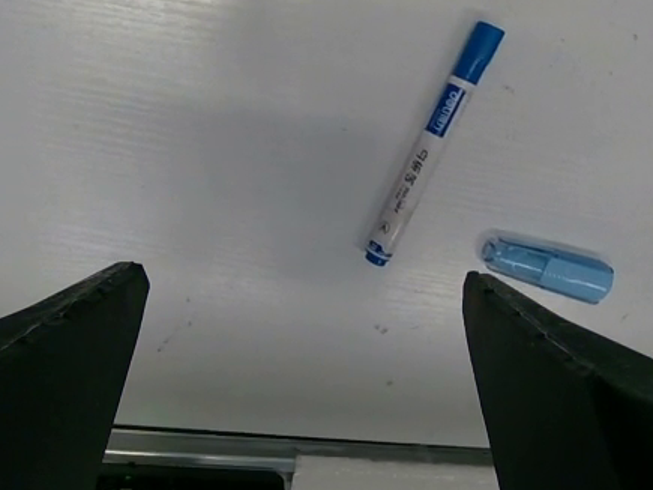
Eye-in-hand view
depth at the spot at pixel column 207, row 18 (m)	0.289
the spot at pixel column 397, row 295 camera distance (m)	0.360
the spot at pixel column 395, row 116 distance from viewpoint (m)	0.320
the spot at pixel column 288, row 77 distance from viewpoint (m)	0.305
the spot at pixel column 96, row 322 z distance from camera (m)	0.122
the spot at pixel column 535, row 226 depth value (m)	0.356
